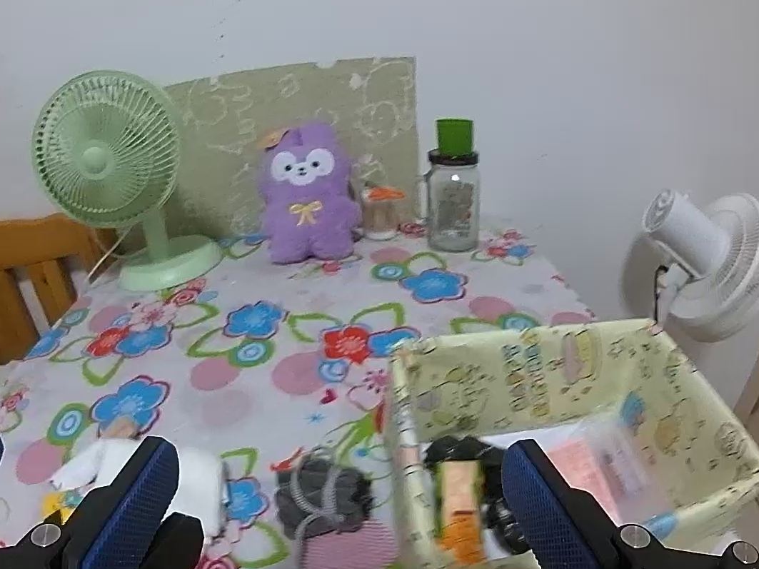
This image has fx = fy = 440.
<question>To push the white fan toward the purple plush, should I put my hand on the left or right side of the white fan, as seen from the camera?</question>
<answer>right</answer>
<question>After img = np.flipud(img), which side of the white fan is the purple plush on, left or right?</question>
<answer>left</answer>
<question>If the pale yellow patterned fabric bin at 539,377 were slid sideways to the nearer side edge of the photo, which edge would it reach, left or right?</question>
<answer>right</answer>
